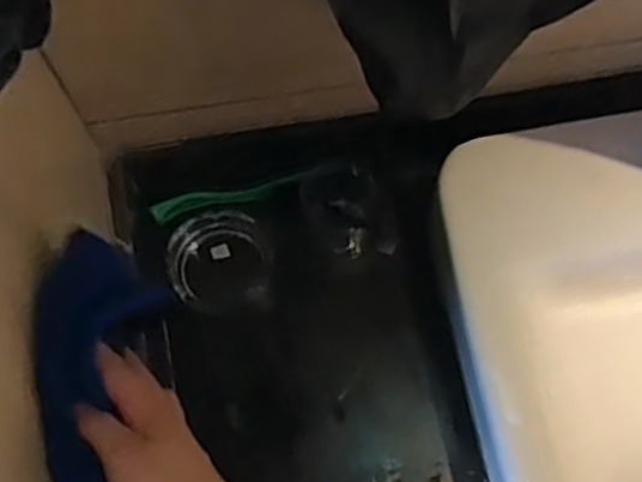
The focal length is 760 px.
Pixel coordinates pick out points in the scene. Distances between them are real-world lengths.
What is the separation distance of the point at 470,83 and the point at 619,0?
200mm

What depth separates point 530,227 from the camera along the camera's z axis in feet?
2.258

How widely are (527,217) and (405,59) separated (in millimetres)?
228

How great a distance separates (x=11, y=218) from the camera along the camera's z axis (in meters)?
0.466

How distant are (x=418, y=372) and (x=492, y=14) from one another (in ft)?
1.101

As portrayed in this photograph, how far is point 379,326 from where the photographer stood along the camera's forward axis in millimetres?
739

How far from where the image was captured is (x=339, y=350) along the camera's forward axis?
72.8cm

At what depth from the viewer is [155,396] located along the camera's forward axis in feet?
1.488

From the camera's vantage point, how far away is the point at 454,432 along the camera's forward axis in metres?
0.702

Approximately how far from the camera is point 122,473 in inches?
15.63

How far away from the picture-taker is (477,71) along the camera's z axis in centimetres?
56.7

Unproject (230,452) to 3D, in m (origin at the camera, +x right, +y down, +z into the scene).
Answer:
(-0.083, 0.200, 0.703)

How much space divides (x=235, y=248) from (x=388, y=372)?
0.674 ft

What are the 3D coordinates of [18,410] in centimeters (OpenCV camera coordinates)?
(-15.7, 9.0, 40.1)

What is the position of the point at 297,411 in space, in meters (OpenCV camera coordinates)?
(-0.020, 0.165, 0.716)

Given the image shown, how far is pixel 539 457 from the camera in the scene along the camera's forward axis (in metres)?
0.629
